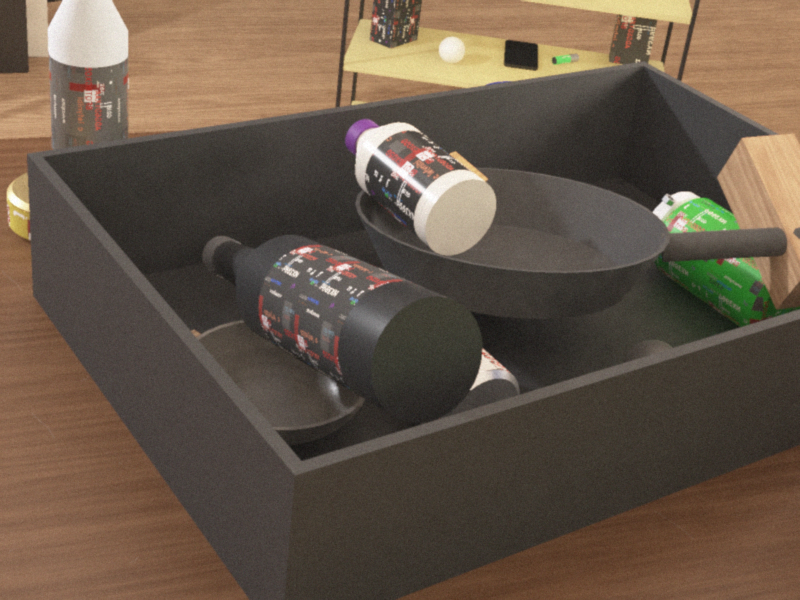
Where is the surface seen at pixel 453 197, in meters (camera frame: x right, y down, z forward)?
(0.038, -0.074, 0.938)

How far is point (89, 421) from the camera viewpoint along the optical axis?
87.8cm

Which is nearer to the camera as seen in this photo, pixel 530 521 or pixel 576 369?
pixel 530 521

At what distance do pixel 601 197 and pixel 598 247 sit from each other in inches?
1.74

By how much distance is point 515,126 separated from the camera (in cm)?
118.3

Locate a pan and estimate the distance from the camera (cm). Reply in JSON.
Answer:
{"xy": [553, 241], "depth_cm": 107.4}

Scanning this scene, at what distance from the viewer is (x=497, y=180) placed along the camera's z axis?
1.106 meters

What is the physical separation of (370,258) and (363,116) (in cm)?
11.9

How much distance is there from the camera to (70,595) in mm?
741

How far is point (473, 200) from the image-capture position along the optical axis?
0.950 m

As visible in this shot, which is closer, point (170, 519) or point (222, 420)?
point (222, 420)

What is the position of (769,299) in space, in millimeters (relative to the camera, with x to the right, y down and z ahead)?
(288, 0, 1020)

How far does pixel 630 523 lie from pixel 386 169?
0.316 metres

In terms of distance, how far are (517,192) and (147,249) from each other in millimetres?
312

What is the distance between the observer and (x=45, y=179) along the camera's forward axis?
91.6 centimetres

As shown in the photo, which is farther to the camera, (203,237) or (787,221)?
(203,237)

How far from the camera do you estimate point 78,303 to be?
0.911 metres

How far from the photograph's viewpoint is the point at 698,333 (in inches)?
41.57
